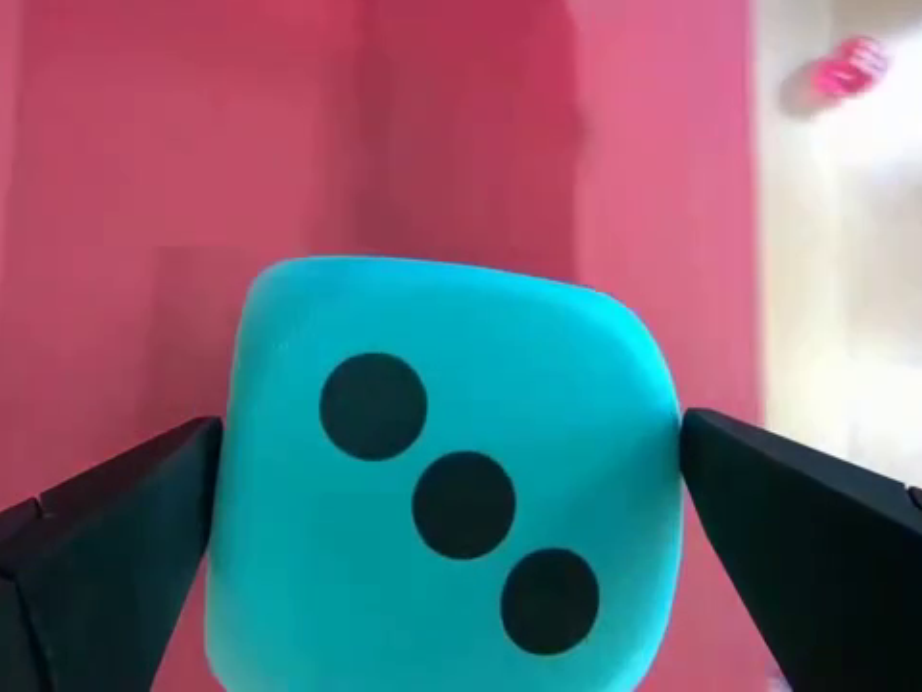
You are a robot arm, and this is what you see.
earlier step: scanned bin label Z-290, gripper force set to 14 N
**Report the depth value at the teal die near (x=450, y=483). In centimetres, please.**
~9.8 centimetres

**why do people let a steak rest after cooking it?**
resting helps the meat hold onto its juices when you cut it.

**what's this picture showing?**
a close-up of a teal die with black dots sitting between two dark gripper fingers, over a red surface.

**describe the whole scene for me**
a rounded teal cube with three black dots in a diagonal line fills the lower middle, with a dark gripper finger on each side. behind it is a blurry red or pink surface, and past its right edge there's a pale area with a small bright pink object on it.

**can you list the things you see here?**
teal die, black gripper fingers, red surface, small pink object

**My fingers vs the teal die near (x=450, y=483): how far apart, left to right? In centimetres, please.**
left by 0.4 centimetres

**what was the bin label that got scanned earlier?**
Z-290

